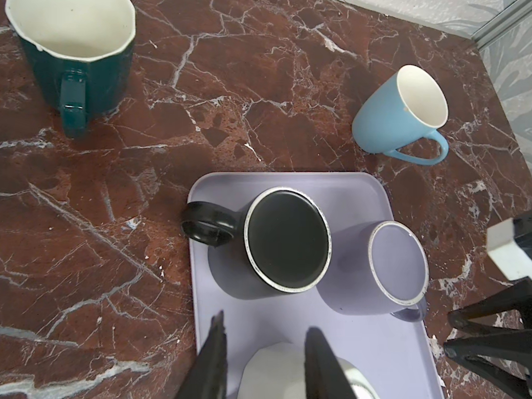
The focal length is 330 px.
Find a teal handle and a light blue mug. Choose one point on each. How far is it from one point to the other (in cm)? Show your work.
Teal handle: pixel (73, 115), depth ≈ 23.5 cm
Light blue mug: pixel (403, 115), depth ≈ 39.4 cm
Gap across the image ≈ 30.2 cm
Depth gap = 39.4 − 23.5 = 15.9 cm
Distance = √(gap across the image² + depth gap²) = √(30.2² + 15.9²) = 34.1 cm
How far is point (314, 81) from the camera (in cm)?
48.8
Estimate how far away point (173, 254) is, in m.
0.317
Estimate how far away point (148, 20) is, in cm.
40.5
